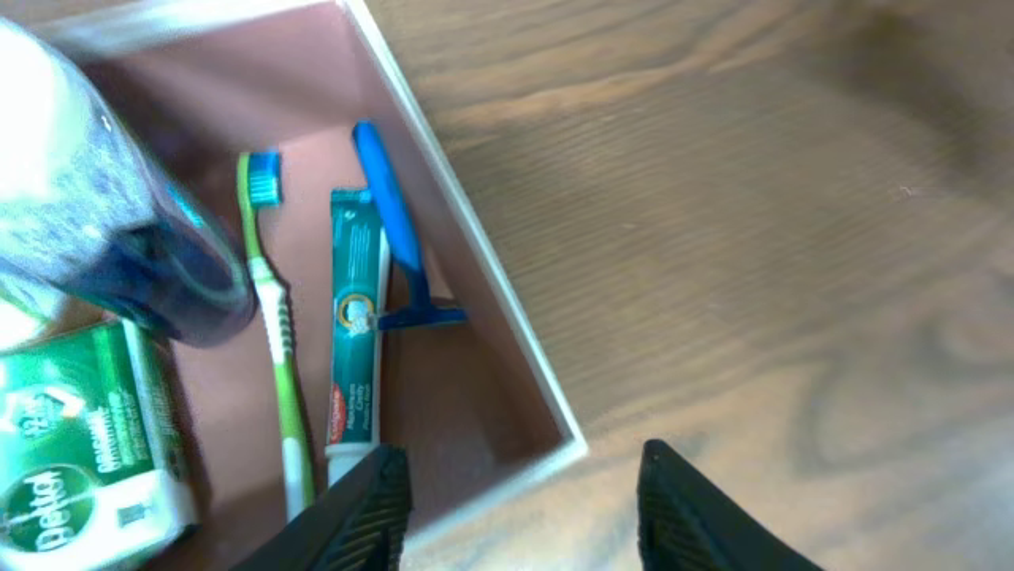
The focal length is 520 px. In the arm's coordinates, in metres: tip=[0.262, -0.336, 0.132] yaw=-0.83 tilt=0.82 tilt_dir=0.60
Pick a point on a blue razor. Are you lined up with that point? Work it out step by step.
Blue razor: pixel (417, 316)
Going straight down, the gripper lands at: (459, 472)
Offset right in the image ≈ -0.023 m
Offset up in the image ≈ 0.067 m
Image right, in the arm's axes = (cos(yaw), sin(yaw)) = (cos(-0.83), sin(-0.83)) = (0.675, -0.738)
Image up, in the arm's axes = (-sin(yaw), cos(yaw)) = (0.738, 0.675)
Move = offset right * image right + offset up * image up = -0.023 * (0.675, -0.738) + 0.067 * (0.738, 0.675) = (0.034, 0.062) m
Target = tip + move = (0.262, -0.336) + (0.034, 0.062) = (0.296, -0.274) m
Distance to move = sqrt(0.034^2 + 0.062^2) = 0.071 m
Lined up (within 0.02 m)? 0.071 >= 0.02, so no
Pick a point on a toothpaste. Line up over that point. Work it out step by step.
Toothpaste: pixel (360, 254)
Going straight down, the gripper lands at: (459, 472)
Offset right in the image ≈ -0.049 m
Offset up in the image ≈ 0.091 m
Image right, in the arm's axes = (cos(yaw), sin(yaw)) = (cos(-0.83), sin(-0.83)) = (0.675, -0.738)
Image up, in the arm's axes = (-sin(yaw), cos(yaw)) = (0.738, 0.675)
Move = offset right * image right + offset up * image up = -0.049 * (0.675, -0.738) + 0.091 * (0.738, 0.675) = (0.034, 0.098) m
Target = tip + move = (0.262, -0.336) + (0.034, 0.098) = (0.296, -0.238) m
Distance to move = sqrt(0.034^2 + 0.098^2) = 0.104 m
Lined up before the move (within 0.02 m)? 0.104 >= 0.02, so no
